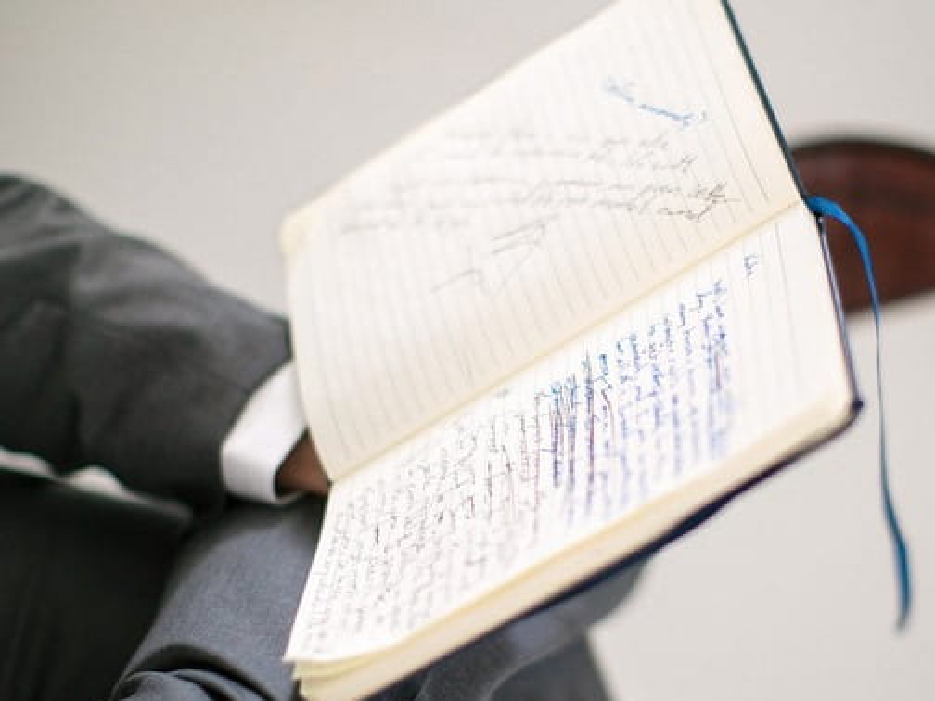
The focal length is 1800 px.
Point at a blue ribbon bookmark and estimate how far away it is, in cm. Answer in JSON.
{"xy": [883, 455], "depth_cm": 59.3}
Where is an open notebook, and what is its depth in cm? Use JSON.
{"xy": [550, 334], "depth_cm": 63.3}
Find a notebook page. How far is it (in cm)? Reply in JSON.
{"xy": [577, 446], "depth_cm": 56.4}
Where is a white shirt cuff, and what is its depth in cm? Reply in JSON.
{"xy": [264, 438], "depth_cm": 67.4}
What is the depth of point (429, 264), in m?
0.682
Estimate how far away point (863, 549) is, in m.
1.089
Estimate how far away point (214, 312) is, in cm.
70.3
